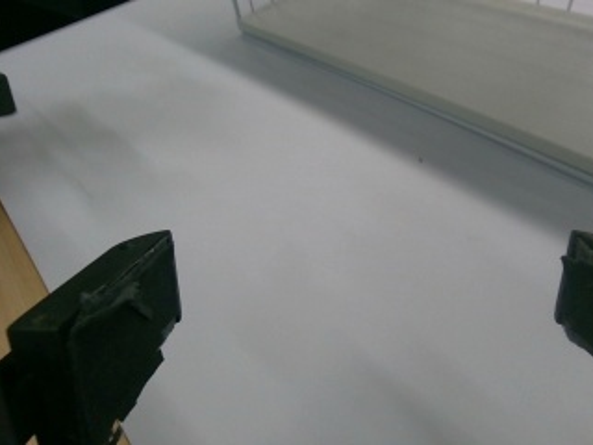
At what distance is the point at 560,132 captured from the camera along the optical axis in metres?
0.209

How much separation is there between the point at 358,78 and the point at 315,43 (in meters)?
0.051

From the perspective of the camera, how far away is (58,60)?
0.406 meters

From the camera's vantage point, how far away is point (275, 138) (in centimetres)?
27.4

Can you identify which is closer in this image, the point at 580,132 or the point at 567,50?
the point at 580,132

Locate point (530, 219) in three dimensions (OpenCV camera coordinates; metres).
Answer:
(0.120, -0.001, 0.196)

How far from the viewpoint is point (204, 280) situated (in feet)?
0.686

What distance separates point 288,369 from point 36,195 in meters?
0.210

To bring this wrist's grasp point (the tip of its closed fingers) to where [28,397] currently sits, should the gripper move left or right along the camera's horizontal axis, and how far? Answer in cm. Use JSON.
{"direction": "left", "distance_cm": 5.6}

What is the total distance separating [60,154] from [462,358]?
0.965 ft

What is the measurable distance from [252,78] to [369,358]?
0.245 metres

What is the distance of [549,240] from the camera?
0.613 ft

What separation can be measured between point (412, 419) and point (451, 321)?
0.045m

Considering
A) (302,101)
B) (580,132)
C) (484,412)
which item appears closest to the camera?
(484,412)

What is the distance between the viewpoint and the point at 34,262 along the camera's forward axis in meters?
0.238

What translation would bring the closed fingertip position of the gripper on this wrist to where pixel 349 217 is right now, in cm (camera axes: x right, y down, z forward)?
(1.1, -0.9, 10.7)

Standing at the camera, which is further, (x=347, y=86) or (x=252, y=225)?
(x=347, y=86)

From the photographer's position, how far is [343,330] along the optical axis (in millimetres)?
177

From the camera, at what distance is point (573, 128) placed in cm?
21.0

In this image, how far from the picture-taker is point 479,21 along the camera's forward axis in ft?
0.988

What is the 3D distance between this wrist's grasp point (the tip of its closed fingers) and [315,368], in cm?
8.1

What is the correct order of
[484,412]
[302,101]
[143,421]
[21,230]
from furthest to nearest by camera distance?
[302,101]
[21,230]
[143,421]
[484,412]

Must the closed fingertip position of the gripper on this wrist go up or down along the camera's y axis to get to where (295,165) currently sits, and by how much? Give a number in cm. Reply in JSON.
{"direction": "up", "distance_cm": 4.2}

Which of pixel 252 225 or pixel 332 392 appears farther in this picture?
pixel 252 225

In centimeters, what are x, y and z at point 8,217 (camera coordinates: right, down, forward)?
(-18.1, -0.3, 26.9)

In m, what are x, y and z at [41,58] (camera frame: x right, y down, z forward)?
(-0.249, -0.162, 0.416)

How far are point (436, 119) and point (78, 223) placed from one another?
23.2cm
